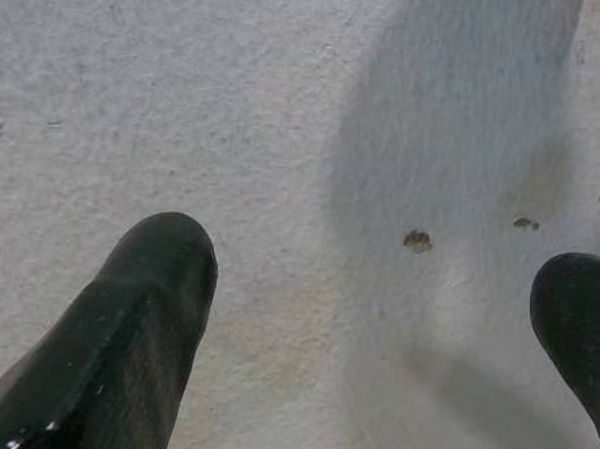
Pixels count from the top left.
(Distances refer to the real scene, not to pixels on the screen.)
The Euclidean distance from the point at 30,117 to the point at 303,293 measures 0.08m.
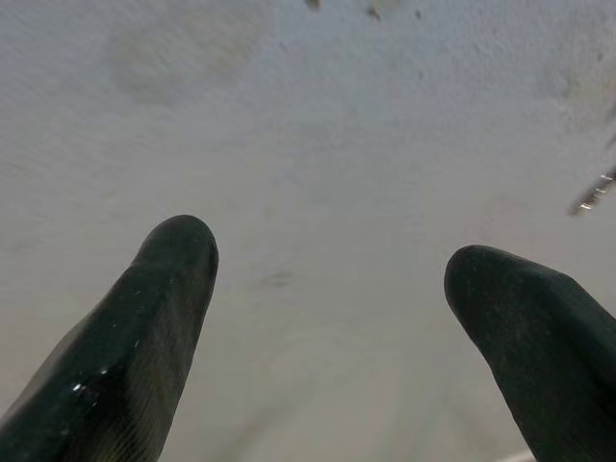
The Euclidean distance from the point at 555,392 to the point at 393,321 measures 0.31m.
